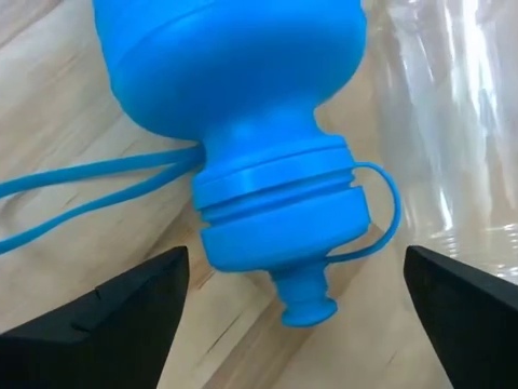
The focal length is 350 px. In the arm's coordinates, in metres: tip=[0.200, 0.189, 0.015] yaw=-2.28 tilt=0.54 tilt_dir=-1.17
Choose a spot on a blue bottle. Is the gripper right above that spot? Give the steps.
Blue bottle: at (244, 130)
Where the gripper would land: (299, 259)
Error right in the image ≈ -0.023 m
Error up in the image ≈ 0.030 m
Image right, in the arm's axes = (cos(yaw), sin(yaw)) = (cos(-2.28), sin(-2.28)) = (-0.651, -0.759)
Image up, in the arm's axes = (-sin(yaw), cos(yaw)) = (0.759, -0.651)
Move = error right · image right + error up · image up = -0.023 · (-0.651, -0.759) + 0.030 · (0.759, -0.651) = (0.038, -0.002) m
Target = tip + move = (0.200, 0.189) + (0.038, -0.002) = (0.238, 0.187) m
Length of the move = √(0.038² + (-0.002)²) = 0.038 m
Lined up (within 0.02 m)? 0.038 ≥ 0.02, so no
